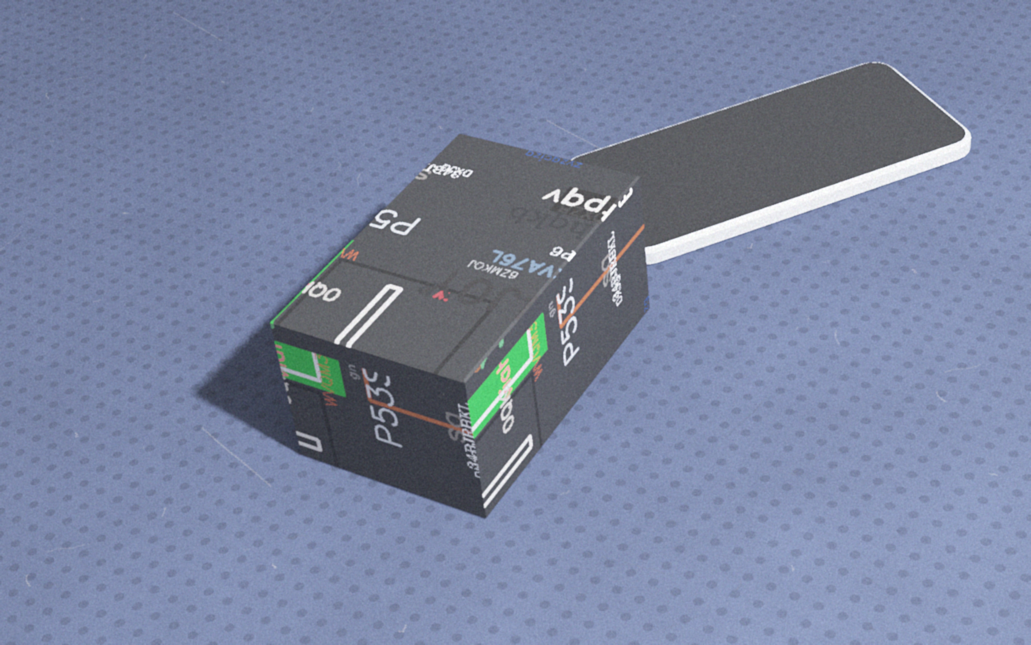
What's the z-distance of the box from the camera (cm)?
~58.9 centimetres
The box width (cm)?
~9.6 centimetres
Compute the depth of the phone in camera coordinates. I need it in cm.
~73.5 centimetres
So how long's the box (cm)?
~13.7 centimetres
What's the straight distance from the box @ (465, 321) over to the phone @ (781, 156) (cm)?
~20.2 centimetres
